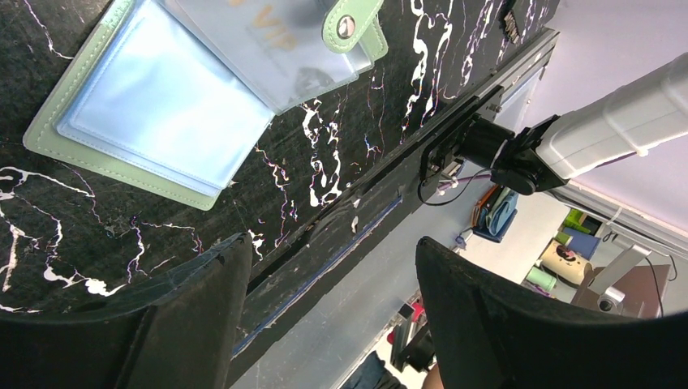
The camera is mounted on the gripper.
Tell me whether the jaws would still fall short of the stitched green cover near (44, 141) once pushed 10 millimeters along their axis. Yes
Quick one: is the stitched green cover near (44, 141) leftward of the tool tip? Yes
